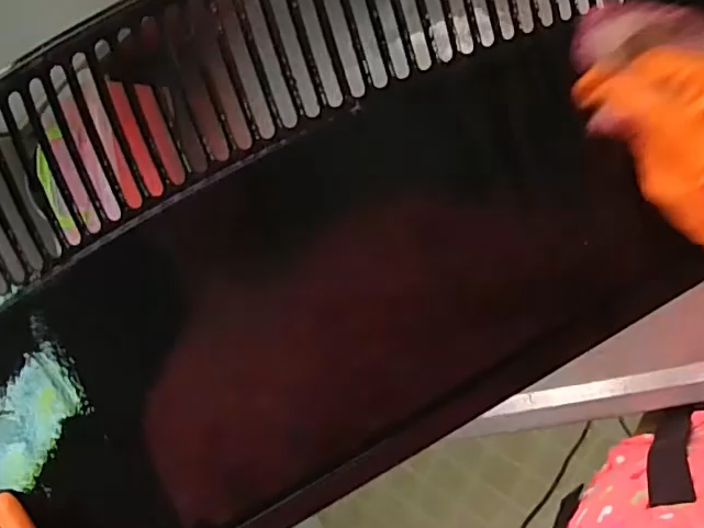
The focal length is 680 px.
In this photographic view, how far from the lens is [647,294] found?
1.481 ft

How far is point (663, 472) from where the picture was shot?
1.338 feet

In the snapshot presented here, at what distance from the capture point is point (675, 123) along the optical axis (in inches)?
13.59

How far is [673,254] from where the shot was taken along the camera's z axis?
1.479 ft

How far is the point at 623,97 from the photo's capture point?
363 millimetres
